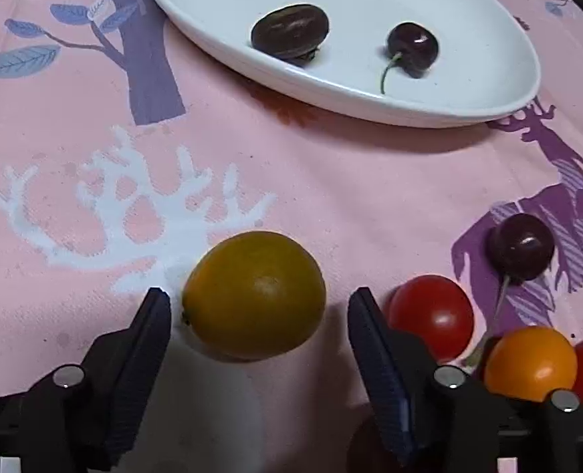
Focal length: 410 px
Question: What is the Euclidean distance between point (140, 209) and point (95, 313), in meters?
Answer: 0.042 m

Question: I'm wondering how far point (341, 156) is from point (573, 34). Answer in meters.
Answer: 0.383 m

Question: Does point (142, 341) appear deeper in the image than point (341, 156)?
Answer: no

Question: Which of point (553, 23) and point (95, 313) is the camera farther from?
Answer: point (553, 23)

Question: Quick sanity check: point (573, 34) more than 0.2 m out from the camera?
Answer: yes

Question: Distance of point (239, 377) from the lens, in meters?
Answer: 0.123 m

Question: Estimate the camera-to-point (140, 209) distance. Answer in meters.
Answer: 0.142 m

